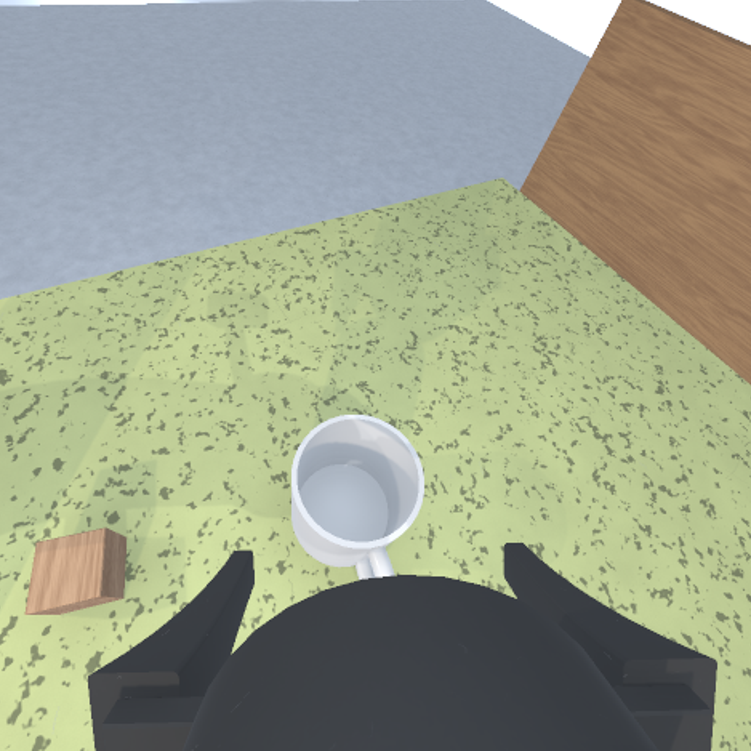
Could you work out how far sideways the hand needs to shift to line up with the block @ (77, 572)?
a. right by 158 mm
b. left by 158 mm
b. left by 158 mm
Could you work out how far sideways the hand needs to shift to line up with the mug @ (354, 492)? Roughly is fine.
left by 6 mm
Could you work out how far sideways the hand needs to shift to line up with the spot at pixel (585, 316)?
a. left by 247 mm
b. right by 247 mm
b. right by 247 mm
